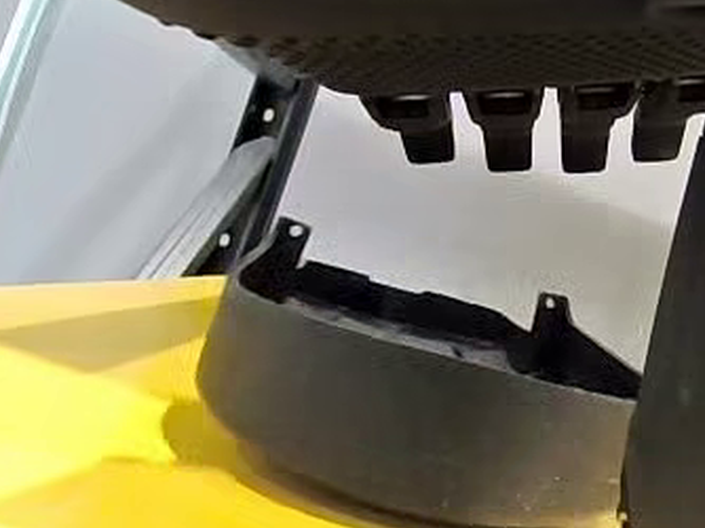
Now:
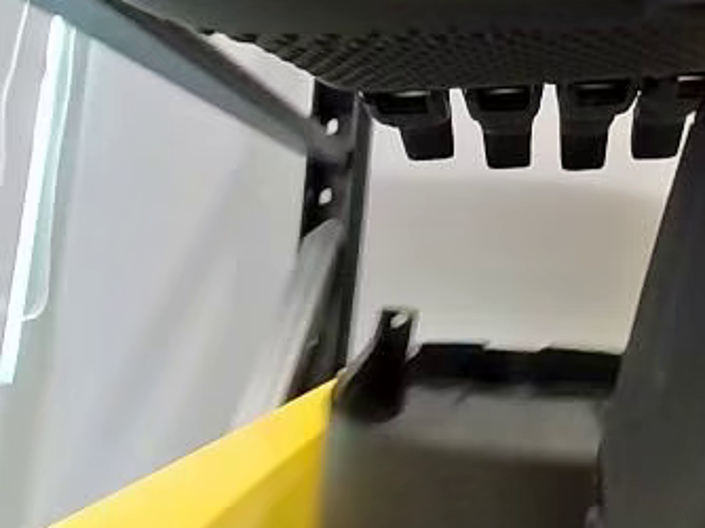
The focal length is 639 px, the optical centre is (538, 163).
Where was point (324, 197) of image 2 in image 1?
[267, 115]
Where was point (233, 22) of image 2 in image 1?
on the gripper
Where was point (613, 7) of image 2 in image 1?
on the gripper
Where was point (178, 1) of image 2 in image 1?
on the gripper
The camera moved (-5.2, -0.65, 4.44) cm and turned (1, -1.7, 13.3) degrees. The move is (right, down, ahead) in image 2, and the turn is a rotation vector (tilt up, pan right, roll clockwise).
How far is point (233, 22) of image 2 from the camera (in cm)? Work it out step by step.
In image 1: it moves with the camera, so can't triangulate
Estimated depth ≈ 6.9 cm
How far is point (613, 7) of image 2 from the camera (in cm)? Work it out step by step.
In image 1: it moves with the camera, so can't triangulate
Estimated depth ≈ 6.6 cm
